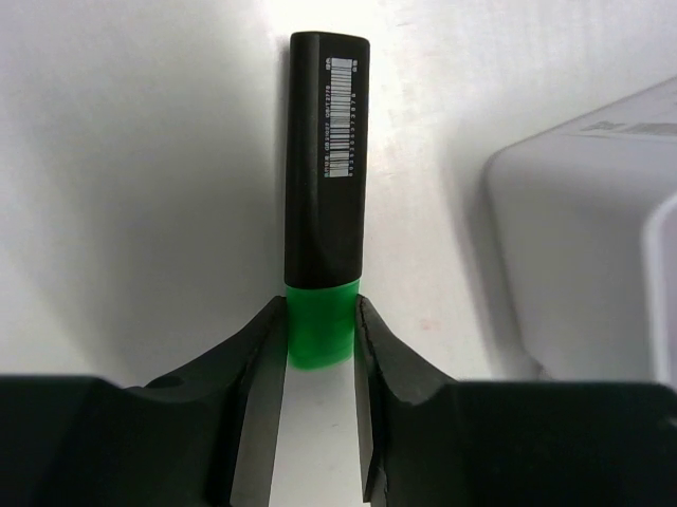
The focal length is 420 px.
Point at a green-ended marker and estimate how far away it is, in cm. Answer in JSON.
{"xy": [328, 62], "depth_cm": 11.3}
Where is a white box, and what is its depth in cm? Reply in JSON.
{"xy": [584, 192], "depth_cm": 10.1}
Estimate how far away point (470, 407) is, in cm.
3.3
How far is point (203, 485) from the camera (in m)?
0.061
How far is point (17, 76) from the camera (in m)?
0.112
